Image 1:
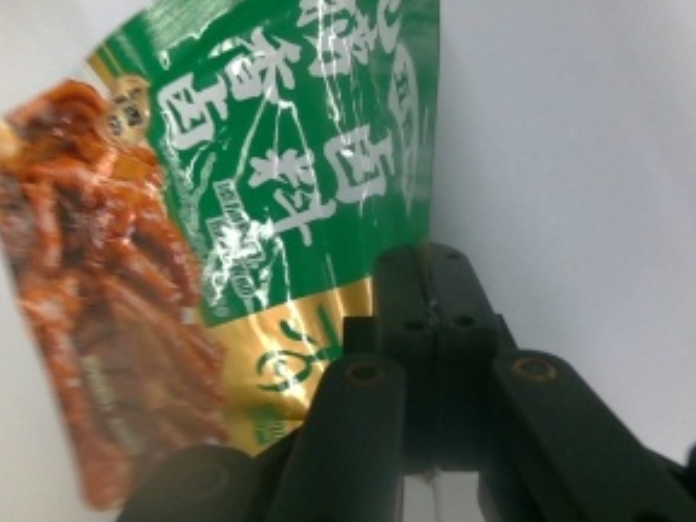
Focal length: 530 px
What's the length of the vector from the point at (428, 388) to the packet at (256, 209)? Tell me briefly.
108 mm or so.

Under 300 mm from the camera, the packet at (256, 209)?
Yes

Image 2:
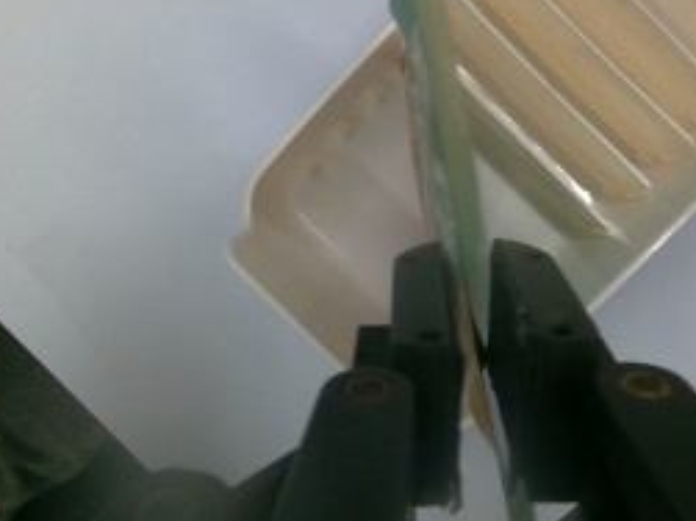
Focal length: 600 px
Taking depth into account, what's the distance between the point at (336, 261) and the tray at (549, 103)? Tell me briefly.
About 139 mm.

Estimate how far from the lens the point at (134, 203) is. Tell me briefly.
Somewhere near 349 mm.

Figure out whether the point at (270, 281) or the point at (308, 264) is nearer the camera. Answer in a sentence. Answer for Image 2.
I'd say the point at (270, 281).

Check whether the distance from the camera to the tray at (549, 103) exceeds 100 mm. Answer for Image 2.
Yes

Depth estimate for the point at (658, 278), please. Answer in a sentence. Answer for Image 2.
The depth is 313 mm.

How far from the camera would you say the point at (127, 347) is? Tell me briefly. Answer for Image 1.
Looks like 201 mm.

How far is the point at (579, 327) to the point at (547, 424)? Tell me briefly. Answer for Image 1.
About 111 mm.

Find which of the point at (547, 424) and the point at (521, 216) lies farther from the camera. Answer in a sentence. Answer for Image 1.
The point at (521, 216) is deeper.

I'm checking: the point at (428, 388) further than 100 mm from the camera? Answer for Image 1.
No

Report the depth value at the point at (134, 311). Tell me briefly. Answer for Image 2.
About 359 mm.

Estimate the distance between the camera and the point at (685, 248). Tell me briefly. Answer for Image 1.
Approximately 153 mm.

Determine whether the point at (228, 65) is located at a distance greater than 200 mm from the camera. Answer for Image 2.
Yes

